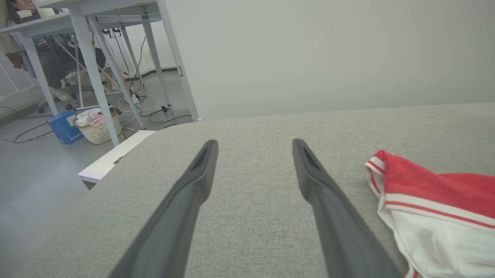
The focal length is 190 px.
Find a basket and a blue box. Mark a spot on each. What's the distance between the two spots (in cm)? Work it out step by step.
Basket: pixel (97, 133), depth ≈ 118.8 cm
Blue box: pixel (67, 132), depth ≈ 127.7 cm
Offset across the image ≈ 29.5 cm
Depth offset = 127.7 - 118.8 = 8.9 cm
Total distance = √(offset across the image² + depth offset²) = √(29.5² + 8.9²) = 30.8 cm
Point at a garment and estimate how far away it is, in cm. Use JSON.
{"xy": [435, 207], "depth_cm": 18.2}
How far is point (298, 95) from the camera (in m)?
0.65
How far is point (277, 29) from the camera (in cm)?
55.5
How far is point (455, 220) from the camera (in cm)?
17.3
